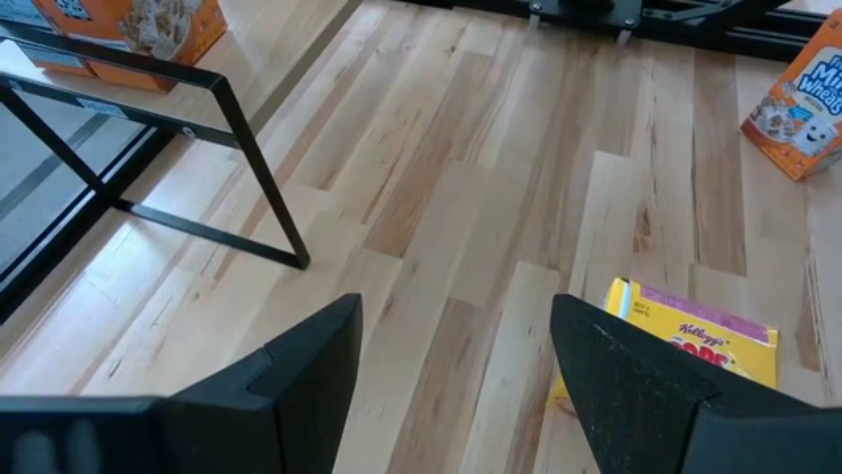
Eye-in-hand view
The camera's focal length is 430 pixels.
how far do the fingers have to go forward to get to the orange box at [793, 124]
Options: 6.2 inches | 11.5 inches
11.5 inches
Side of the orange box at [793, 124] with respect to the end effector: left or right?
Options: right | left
right
